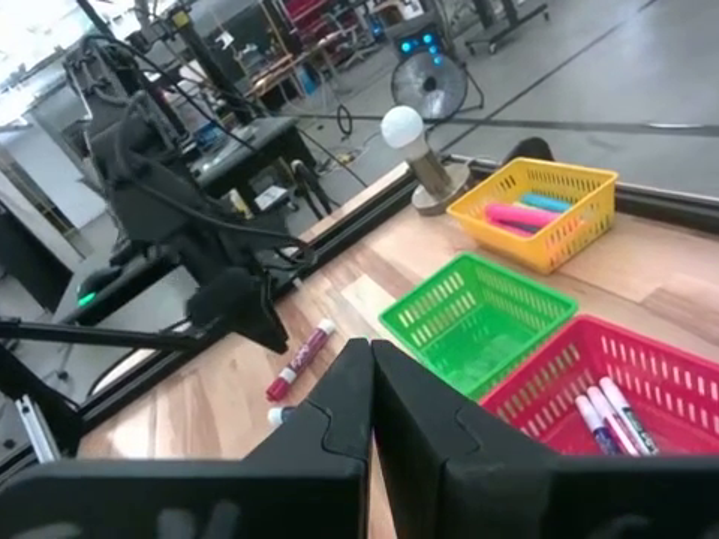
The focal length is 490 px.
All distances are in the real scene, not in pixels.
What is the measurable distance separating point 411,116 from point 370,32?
484.8 centimetres

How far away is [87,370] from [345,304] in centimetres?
293.6

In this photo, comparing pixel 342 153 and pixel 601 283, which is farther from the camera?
pixel 342 153

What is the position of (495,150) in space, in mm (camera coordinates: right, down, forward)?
(765, -677, 2828)

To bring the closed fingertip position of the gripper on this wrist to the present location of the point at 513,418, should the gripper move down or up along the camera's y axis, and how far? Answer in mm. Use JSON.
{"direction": "down", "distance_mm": 83}

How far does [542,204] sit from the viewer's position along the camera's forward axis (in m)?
0.553

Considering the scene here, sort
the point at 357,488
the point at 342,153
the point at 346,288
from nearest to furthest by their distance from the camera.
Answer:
the point at 357,488
the point at 346,288
the point at 342,153

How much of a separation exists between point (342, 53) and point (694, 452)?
5179 mm

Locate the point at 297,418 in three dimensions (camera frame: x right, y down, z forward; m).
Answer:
(-0.009, 0.021, 0.069)

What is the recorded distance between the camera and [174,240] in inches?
16.58

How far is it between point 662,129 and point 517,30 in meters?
2.897

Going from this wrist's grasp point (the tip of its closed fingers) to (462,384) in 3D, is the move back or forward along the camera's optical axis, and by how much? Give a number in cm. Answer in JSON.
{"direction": "forward", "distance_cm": 31.4}

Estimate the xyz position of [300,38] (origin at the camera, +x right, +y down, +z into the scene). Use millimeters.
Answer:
(-582, -2261, 4711)

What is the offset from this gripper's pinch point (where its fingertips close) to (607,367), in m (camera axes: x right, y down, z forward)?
(0.169, 0.049, 0.238)

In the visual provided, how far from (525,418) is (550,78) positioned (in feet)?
11.345

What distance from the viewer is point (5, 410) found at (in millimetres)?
3015

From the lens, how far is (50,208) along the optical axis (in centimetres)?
406.5

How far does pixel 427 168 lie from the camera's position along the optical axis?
69.4 centimetres

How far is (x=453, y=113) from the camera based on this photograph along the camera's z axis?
3568 mm

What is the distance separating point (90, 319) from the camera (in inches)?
41.78

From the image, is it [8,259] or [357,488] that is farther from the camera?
[8,259]

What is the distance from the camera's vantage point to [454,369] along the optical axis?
17.51 inches

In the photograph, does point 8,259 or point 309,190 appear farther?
point 8,259

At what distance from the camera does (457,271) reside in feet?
1.586

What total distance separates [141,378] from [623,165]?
2097 mm

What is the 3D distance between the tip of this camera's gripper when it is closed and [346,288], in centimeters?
55.5

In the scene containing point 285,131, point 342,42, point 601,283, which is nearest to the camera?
point 601,283
